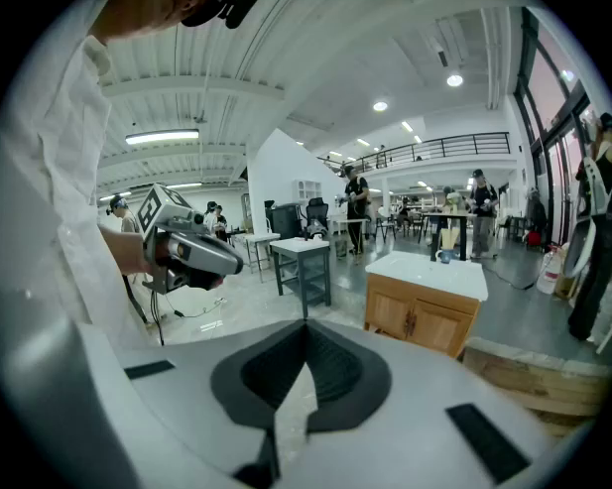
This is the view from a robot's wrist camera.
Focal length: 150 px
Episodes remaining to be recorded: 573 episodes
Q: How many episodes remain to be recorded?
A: There are 573 episodes remaining to be recorded.
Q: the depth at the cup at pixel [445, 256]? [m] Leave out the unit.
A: 0.69
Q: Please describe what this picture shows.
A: A wide-angle view from a gripper shows a spacious white indoor workspace where several people stand near tables and one nearby person in white holds a grey handheld device.
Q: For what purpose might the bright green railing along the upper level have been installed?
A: The railing along the upper level is black rather than bright green, and it presumably serves to prevent falls.
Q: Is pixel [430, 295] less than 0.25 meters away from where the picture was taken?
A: no
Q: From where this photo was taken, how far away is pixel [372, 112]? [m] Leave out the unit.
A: 4.68
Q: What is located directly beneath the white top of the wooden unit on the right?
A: A wooden cabinet with doors
